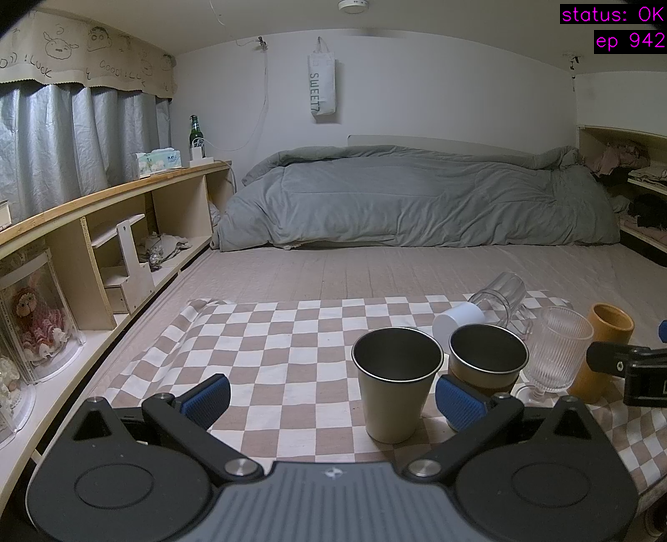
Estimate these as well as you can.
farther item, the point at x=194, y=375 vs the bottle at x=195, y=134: The bottle at x=195, y=134.
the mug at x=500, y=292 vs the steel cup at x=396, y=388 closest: The steel cup.
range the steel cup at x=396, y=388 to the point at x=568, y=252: 125.8 centimeters.
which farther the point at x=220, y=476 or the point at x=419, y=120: The point at x=419, y=120.
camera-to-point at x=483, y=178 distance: 119.7 centimeters.
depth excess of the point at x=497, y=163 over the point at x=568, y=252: 21.9 centimeters.
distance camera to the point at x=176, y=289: 78.8 centimeters.
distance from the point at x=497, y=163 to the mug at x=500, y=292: 115.3 centimeters.
